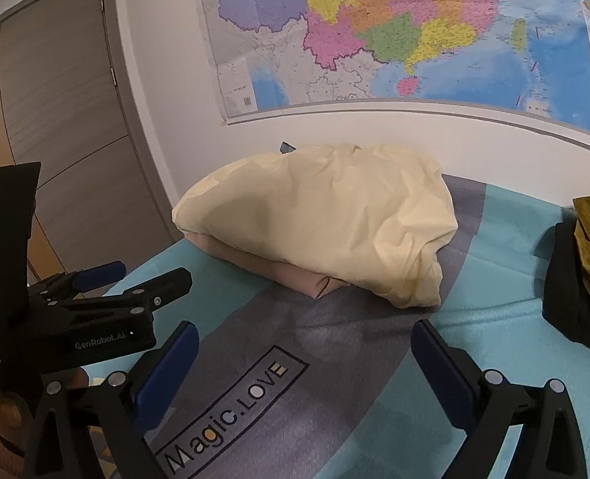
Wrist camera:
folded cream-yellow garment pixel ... (323,226)
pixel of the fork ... not found
